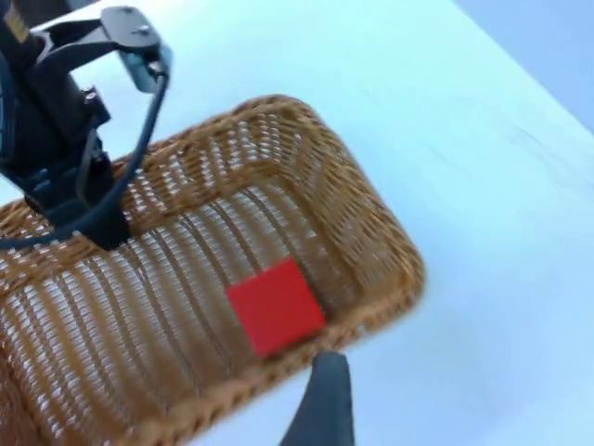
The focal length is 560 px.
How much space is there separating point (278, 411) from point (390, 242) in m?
0.170

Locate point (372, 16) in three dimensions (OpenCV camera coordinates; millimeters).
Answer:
(91, -266, 680)

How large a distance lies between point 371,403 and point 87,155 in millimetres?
295

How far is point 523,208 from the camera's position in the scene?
554 millimetres

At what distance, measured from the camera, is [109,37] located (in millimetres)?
346

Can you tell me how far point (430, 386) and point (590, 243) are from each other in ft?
0.690

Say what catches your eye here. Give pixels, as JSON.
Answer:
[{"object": "block", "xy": [276, 305]}]

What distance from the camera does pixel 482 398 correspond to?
1.553ft

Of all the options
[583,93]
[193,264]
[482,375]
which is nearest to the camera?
[482,375]

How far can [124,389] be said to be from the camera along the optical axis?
484 mm

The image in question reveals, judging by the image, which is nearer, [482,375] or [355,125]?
[482,375]

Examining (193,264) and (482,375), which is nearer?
(482,375)

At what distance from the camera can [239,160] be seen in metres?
0.539

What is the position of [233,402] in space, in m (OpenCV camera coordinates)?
(-0.039, 0.102, 0.354)

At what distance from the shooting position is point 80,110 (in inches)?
14.29

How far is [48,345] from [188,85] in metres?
0.314

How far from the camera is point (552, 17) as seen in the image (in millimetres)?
589

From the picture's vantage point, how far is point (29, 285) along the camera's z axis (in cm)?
52.9
